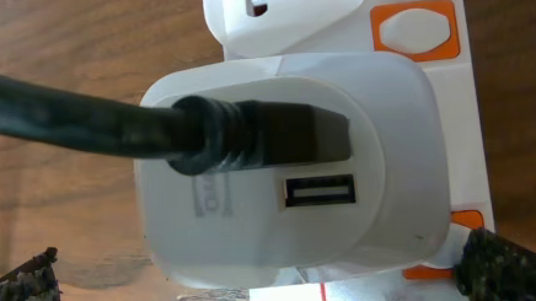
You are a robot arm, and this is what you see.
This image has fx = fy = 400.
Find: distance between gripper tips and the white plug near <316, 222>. 30mm
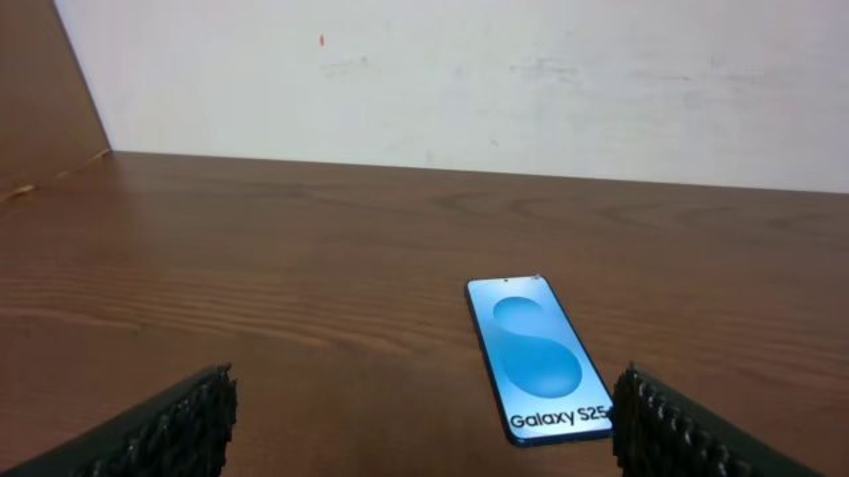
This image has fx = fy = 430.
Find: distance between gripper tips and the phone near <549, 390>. 222mm
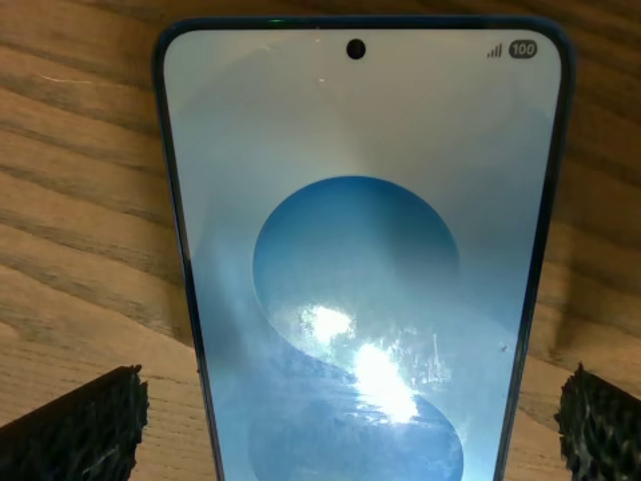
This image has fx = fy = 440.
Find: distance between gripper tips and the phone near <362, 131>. 56mm
